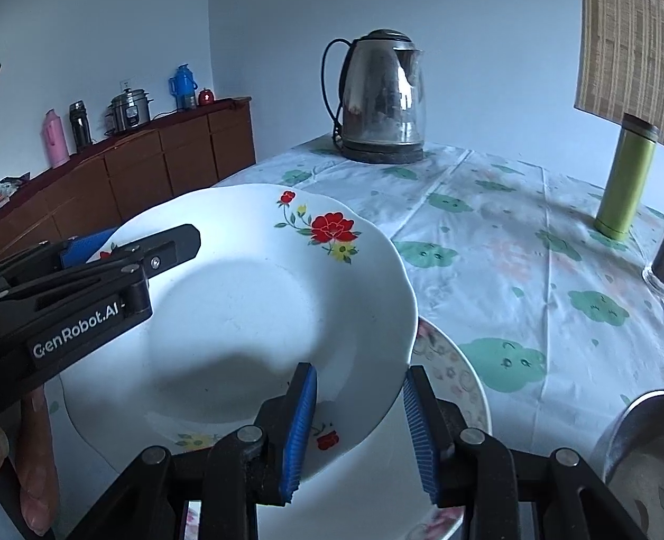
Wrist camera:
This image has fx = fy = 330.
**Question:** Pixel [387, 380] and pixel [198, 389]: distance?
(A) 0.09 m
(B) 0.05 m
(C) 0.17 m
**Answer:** A

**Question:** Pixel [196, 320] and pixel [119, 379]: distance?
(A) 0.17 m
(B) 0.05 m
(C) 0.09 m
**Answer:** B

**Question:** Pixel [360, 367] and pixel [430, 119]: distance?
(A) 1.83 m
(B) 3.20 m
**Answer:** A

